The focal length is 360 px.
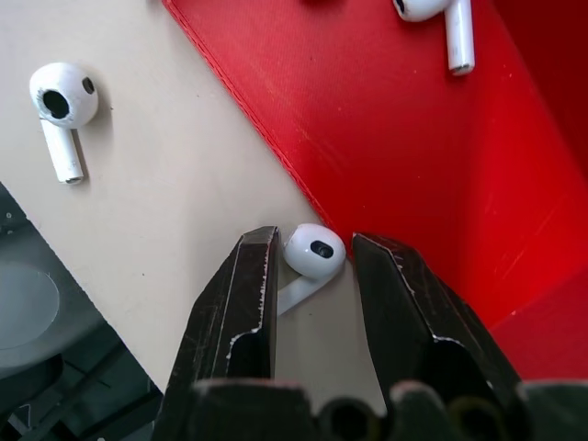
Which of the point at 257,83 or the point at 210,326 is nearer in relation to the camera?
the point at 210,326

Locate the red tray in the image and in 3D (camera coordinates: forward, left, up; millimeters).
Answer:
[413, 138], at (101, -35, 23)

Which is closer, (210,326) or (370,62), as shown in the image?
(210,326)

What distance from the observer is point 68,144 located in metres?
0.097

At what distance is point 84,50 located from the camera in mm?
96

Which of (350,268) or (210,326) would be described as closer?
(210,326)

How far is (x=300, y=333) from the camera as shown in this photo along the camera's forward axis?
111 millimetres

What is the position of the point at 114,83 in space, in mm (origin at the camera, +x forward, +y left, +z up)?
(97, 47, 37)

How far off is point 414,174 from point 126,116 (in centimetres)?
8.2

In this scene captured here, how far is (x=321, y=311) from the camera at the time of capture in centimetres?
11.0

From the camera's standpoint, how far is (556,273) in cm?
11.0

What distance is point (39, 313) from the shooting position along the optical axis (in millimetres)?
236

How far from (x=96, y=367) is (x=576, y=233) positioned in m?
0.900

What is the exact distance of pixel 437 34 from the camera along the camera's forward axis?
9.6 centimetres

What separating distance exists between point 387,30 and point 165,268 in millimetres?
91

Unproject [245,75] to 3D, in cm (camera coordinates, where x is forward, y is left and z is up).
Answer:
(9.7, 1.1, 3.8)

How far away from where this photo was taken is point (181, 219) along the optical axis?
0.105m
